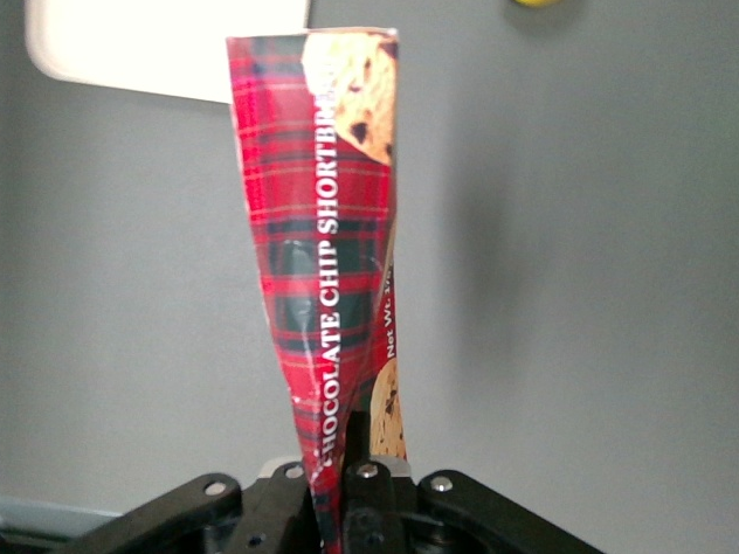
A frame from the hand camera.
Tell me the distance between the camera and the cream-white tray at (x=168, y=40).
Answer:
From the lens, the cream-white tray at (x=168, y=40) is about 46.3 centimeters away.
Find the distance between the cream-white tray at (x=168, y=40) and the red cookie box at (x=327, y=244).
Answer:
A string stretched from the cream-white tray at (x=168, y=40) to the red cookie box at (x=327, y=244) would measure 47.7 centimeters.
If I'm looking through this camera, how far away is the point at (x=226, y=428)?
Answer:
The distance between the camera and the point at (x=226, y=428) comes out to 53.0 centimeters.
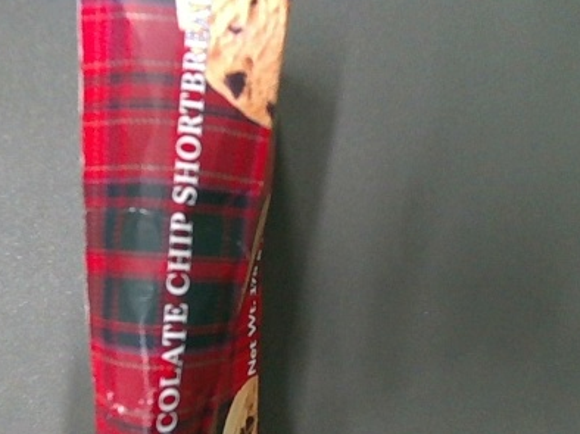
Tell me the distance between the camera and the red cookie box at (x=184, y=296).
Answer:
From the lens, the red cookie box at (x=184, y=296) is about 9.7 centimeters away.
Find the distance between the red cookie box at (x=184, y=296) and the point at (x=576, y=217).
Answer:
A string stretched from the red cookie box at (x=184, y=296) to the point at (x=576, y=217) would measure 16.8 centimeters.
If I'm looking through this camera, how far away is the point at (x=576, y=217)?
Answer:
The distance between the camera and the point at (x=576, y=217) comes out to 21.4 centimeters.
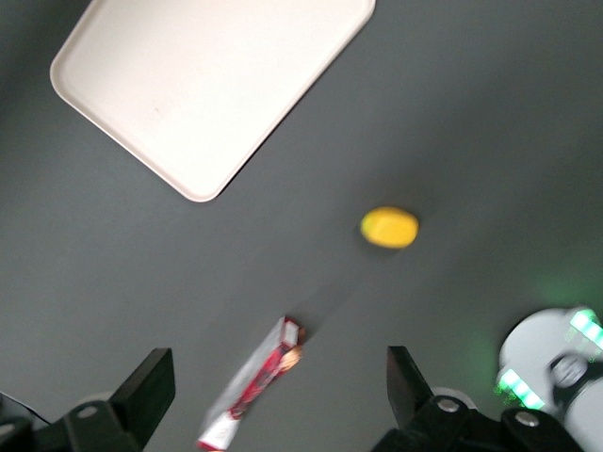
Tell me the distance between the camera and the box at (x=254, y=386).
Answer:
From the lens, the box at (x=254, y=386) is about 61.9 centimeters away.
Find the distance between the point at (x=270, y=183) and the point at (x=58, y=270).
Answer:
A string stretched from the point at (x=270, y=183) to the point at (x=58, y=270) would measure 37.6 centimeters.
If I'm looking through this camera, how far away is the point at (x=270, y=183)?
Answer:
The distance between the camera and the point at (x=270, y=183) comes out to 55.8 centimeters.
